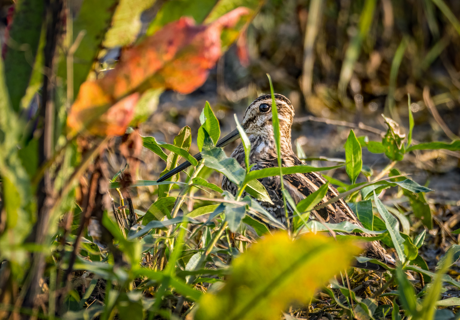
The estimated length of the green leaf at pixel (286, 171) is 5.5 centimetres.
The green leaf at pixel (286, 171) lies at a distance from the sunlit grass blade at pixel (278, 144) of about 2.0 centimetres.
